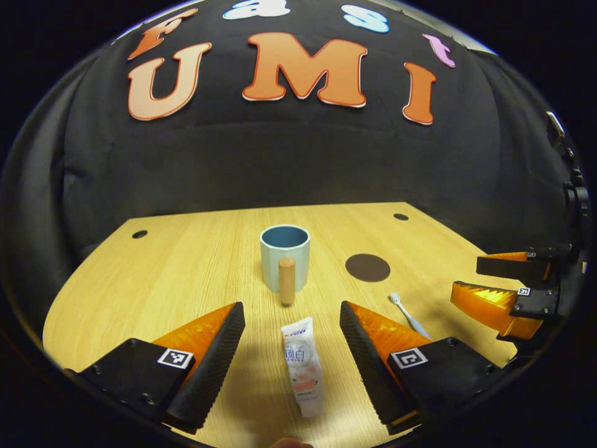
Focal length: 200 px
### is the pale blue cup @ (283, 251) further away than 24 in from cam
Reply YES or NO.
NO

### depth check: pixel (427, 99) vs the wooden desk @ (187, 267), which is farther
pixel (427, 99)

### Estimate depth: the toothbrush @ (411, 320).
8.8 in

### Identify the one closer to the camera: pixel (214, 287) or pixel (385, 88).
pixel (214, 287)

